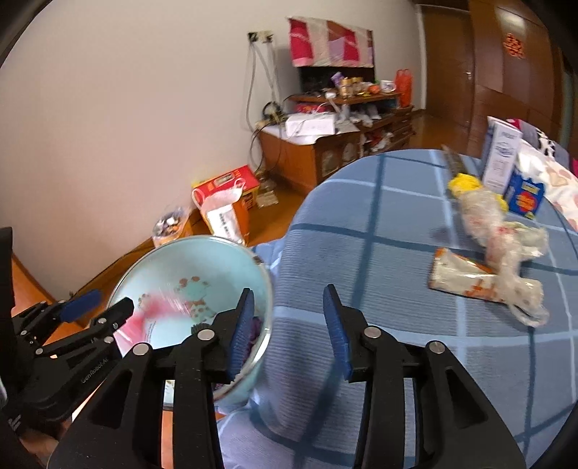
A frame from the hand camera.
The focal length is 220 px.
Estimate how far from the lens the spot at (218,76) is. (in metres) 0.981 m
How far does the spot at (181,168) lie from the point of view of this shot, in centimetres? 113.5 cm
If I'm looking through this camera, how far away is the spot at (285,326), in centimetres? 16.8 cm
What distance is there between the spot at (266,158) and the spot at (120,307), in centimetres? 140.3 cm
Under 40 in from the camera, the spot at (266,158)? nope
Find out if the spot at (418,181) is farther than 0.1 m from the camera yep
